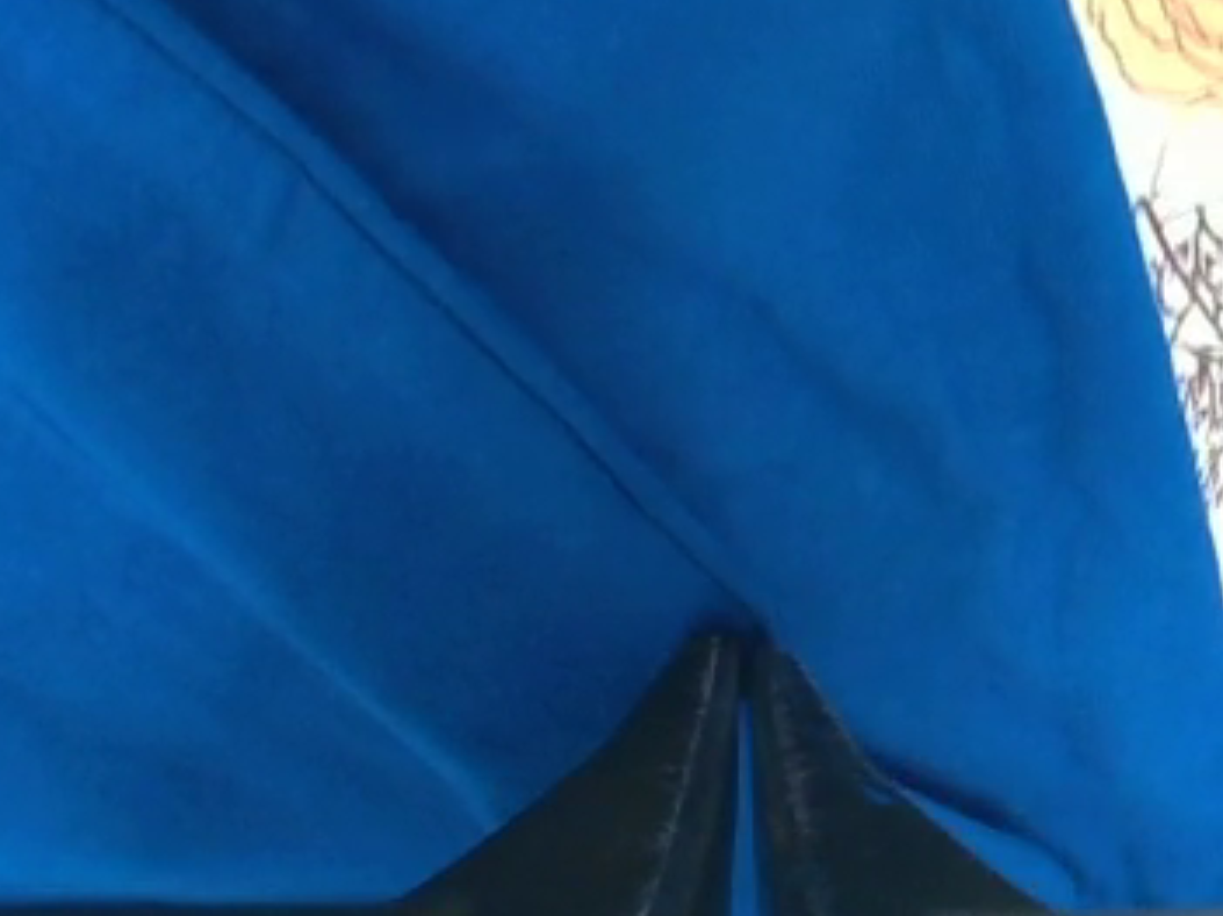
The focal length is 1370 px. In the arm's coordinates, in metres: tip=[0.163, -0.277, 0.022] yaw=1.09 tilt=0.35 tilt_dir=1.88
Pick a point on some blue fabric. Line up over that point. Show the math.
Blue fabric: at (374, 200)
Going straight down, the gripper lands at: (740, 675)
Offset right in the picture ≈ -0.029 m
Offset up in the picture ≈ 0.058 m
Picture right, in the arm's axes = (cos(yaw), sin(yaw)) = (cos(1.09), sin(1.09)) = (0.462, 0.887)
Picture up, in the arm's axes = (-sin(yaw), cos(yaw)) = (-0.887, 0.462)
Move = offset right × picture right + offset up × picture up = -0.029 × (0.462, 0.887) + 0.058 × (-0.887, 0.462) = (-0.065, 0.001) m
Goal = tip + move = (0.163, -0.277) + (-0.065, 0.001) = (0.098, -0.276) m
Distance to move = √((-0.065)² + 0.001²) = 0.065 m
Lined up already (within 0.02 m)? 0.065 ≥ 0.02, so no
